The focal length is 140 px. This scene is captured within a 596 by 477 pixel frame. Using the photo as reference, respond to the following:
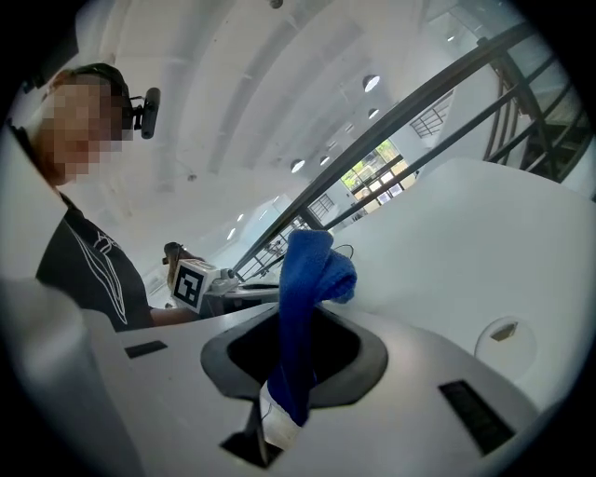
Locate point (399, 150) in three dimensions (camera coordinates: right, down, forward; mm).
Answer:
(4937, -4130, 5249)

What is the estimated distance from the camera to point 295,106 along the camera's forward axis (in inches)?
139.52

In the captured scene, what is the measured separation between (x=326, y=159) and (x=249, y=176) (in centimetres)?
421.4

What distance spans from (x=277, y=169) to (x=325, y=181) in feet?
19.72

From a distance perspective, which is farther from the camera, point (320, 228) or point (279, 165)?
point (279, 165)

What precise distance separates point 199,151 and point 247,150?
1.59m

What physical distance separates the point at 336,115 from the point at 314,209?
4.54m

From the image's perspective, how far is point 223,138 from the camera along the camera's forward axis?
3.05 metres

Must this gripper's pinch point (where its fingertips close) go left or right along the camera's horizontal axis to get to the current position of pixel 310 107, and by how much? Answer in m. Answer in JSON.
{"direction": "right", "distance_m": 0.473}

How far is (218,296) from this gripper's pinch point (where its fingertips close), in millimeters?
139

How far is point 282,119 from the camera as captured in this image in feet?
12.41

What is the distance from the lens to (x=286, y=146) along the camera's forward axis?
5.05 metres

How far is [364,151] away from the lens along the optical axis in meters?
0.54

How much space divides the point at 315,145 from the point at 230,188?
439.4 centimetres

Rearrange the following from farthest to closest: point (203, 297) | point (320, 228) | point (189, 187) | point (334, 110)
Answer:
point (334, 110)
point (189, 187)
point (320, 228)
point (203, 297)

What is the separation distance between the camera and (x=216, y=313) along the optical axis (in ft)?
0.57

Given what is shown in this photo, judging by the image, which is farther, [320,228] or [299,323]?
[320,228]

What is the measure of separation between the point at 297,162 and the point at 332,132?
296.7cm

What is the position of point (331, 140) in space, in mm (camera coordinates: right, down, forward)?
(1581, -4495, 5739)

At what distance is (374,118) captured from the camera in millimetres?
4712

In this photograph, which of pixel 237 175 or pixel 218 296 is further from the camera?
pixel 237 175

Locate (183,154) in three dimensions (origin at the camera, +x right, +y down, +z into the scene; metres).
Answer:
(-2.703, -1.962, 2.530)

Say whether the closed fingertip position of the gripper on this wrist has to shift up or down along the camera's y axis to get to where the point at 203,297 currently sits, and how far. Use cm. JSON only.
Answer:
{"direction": "down", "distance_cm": 3.4}

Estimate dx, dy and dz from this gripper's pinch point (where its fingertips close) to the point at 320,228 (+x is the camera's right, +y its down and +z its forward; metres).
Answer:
(0.148, -0.098, 0.727)

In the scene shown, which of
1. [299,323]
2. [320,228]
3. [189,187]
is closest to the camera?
[299,323]

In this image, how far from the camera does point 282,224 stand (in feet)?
3.18

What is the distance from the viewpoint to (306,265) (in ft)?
0.32
